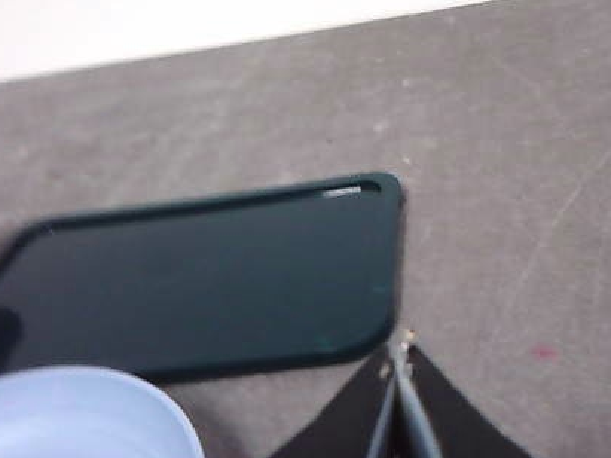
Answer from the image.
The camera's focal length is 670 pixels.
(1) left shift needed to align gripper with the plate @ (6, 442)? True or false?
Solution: true
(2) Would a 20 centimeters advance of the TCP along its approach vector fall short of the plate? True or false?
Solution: false
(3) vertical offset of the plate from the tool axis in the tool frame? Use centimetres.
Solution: 12.5 centimeters down
